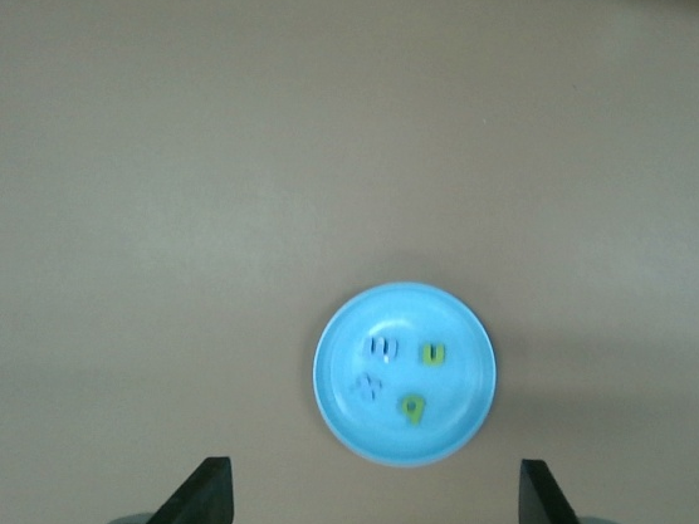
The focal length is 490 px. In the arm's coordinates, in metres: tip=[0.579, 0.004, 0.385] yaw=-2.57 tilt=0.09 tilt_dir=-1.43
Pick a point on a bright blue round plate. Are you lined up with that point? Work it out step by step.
Bright blue round plate: pixel (404, 366)
Spot straight below the gripper: (384, 357)
Offset right in the image ≈ 0.022 m
Offset up in the image ≈ -0.010 m
Image right, in the arm's axes = (cos(yaw), sin(yaw)) = (cos(-2.57), sin(-2.57)) = (-0.841, -0.541)
Image up, in the arm's axes = (-sin(yaw), cos(yaw)) = (0.541, -0.841)
Move = offset right × image right + offset up × image up = 0.022 × (-0.841, -0.541) + (-0.010) × (0.541, -0.841) = (-0.024, -0.003) m
New position = tip + move = (0.579, 0.004) + (-0.024, -0.003) = (0.555, 0.001) m
Length of the move = √((-0.024)² + (-0.003)²) = 0.024 m
Lined up (within 0.02 m)? 0.024 ≥ 0.02, so no
